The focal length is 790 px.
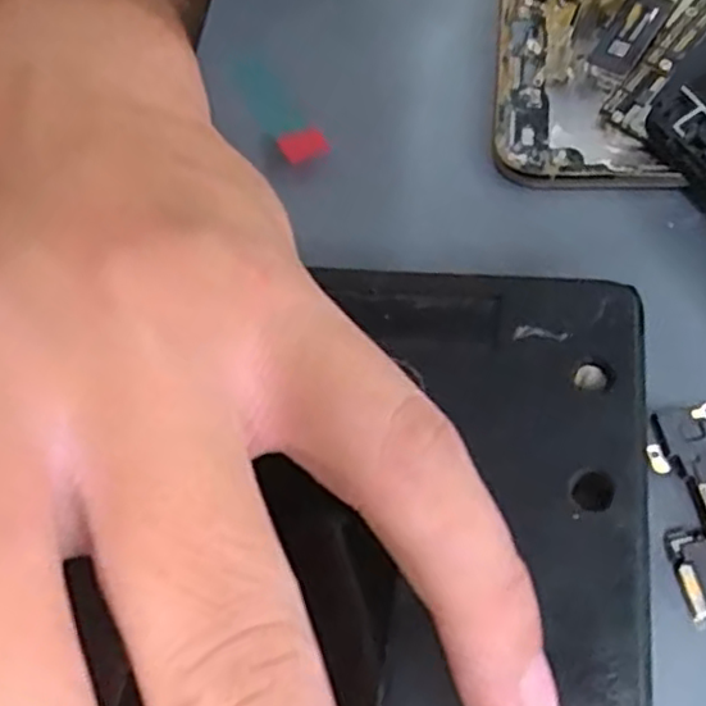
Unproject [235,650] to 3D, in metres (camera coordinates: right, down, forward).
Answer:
(-0.013, 0.033, 0.099)

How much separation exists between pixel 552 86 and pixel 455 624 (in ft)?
0.422

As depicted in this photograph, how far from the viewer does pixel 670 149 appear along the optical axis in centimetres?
15.9

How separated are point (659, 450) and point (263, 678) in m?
0.080

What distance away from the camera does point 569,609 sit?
0.127 m

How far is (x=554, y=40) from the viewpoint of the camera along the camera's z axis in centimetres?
18.7

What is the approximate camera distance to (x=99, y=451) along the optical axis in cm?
10.2

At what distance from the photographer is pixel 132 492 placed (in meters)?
0.102

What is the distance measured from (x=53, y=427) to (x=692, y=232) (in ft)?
0.429

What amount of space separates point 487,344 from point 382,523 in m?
0.049

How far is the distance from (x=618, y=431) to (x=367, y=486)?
5.1 cm

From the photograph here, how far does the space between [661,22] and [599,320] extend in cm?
8.7

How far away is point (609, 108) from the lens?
17.3cm

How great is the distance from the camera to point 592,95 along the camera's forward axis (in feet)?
0.585

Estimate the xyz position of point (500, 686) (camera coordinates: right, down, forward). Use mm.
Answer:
(21, 45, 113)

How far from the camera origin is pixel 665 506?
141 millimetres

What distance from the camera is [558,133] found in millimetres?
177

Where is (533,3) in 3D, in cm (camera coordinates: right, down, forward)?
(4.7, -9.1, 19.2)
